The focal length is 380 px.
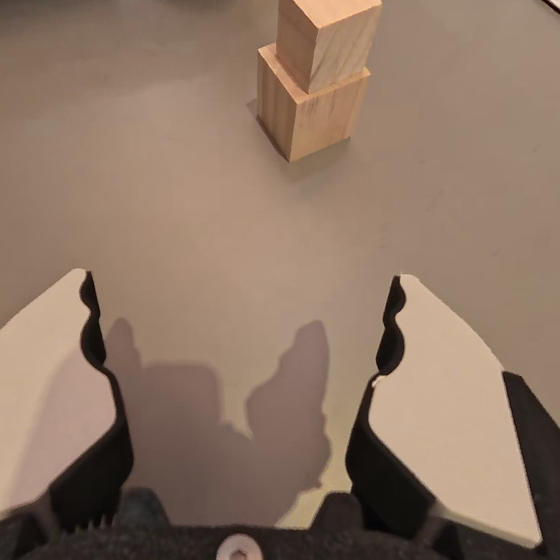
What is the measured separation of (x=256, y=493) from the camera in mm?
191

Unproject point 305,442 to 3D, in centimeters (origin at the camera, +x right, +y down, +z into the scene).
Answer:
(1.2, 8.7, 20.3)

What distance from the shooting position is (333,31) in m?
0.203

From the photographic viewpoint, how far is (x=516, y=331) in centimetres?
23.6

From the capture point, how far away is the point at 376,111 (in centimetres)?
29.7

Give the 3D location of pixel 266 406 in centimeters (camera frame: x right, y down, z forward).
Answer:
(-0.9, 7.0, 20.9)

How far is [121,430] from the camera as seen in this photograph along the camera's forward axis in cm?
6.7

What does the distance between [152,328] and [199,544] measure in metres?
0.185

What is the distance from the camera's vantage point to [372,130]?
290 mm

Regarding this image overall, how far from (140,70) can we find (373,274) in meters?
0.241

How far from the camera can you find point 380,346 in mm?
221

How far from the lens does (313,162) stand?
276 millimetres

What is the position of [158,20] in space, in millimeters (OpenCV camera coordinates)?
(-105, -218, 326)

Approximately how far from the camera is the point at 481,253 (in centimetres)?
25.5
